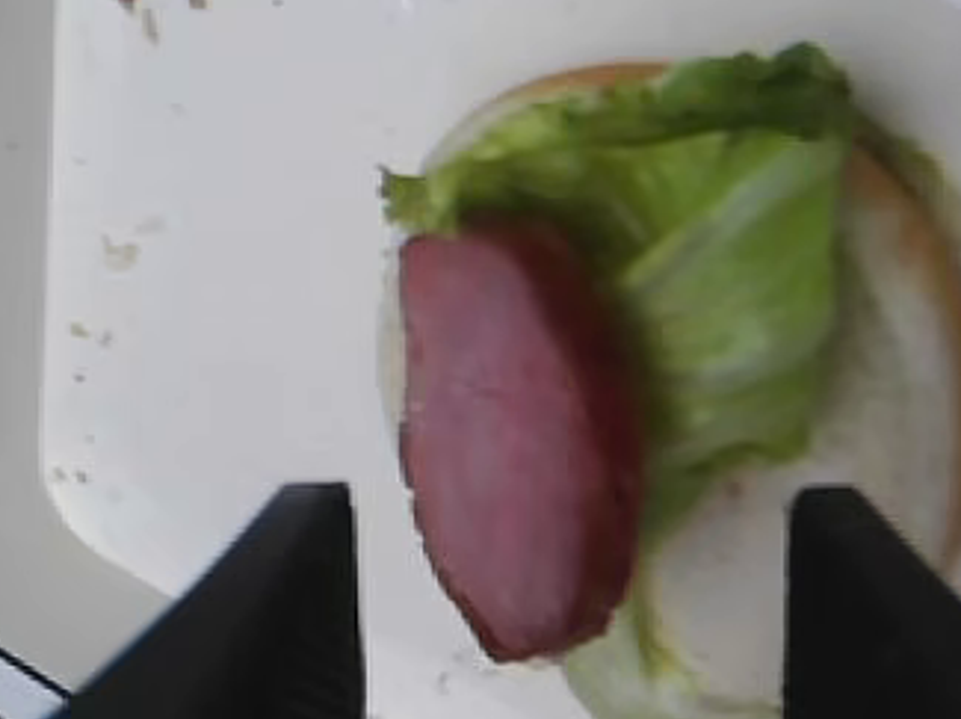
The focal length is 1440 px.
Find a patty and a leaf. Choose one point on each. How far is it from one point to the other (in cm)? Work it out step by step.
Patty: pixel (515, 433), depth ≈ 18.1 cm
Leaf: pixel (731, 232), depth ≈ 16.5 cm
Offset in the image plane ≈ 3.6 cm
Depth offset = 18.1 − 16.5 = 1.6 cm
Total distance = √(offset in the image plane² + depth offset²) = √(3.6² + 1.6²) = 3.9 cm
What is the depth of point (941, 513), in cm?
18.5
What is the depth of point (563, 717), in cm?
24.9
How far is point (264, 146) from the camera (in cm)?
24.1
